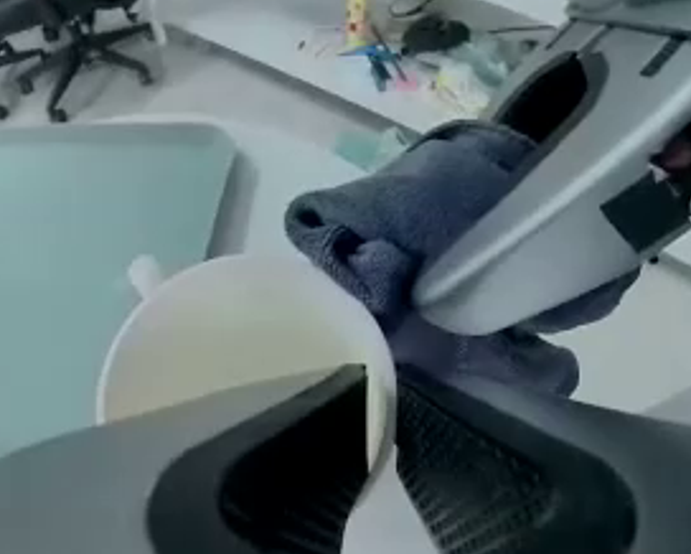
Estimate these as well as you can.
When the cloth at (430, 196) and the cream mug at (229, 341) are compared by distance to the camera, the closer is the cloth.
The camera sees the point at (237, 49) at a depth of 118.9 centimeters.
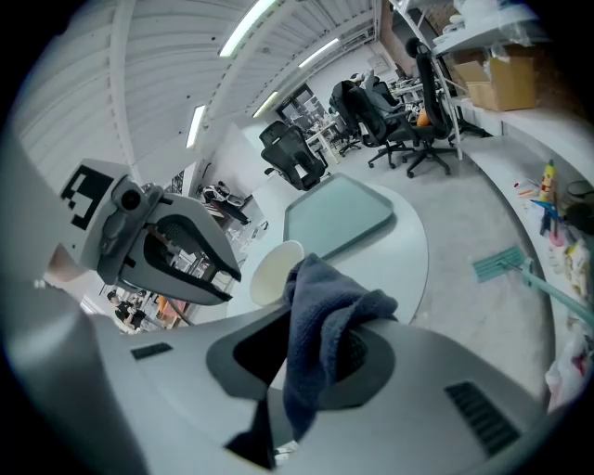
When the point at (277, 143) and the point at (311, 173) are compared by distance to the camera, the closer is the point at (277, 143).
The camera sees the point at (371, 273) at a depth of 17.3 centimeters.
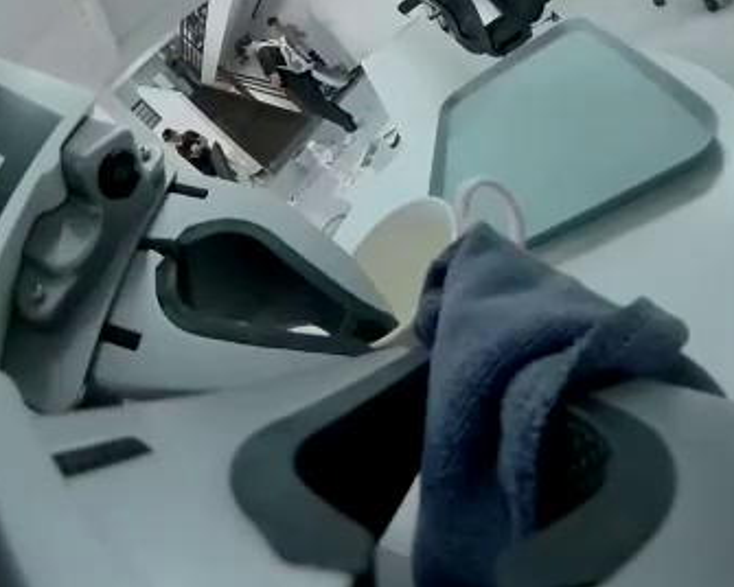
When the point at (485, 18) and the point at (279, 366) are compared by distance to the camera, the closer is the point at (279, 366).
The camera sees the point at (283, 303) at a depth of 15.7 centimeters.
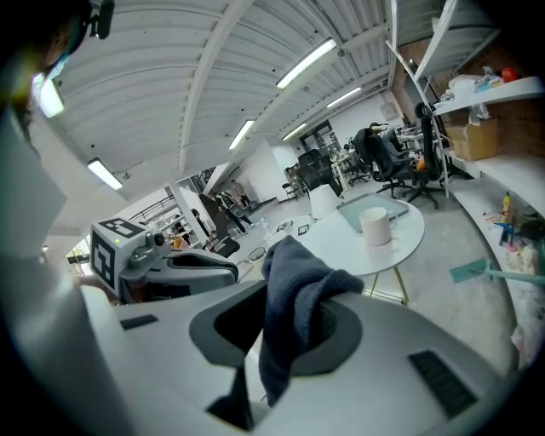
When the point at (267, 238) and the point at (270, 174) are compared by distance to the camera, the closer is the point at (267, 238).
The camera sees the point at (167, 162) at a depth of 255.3 centimeters.
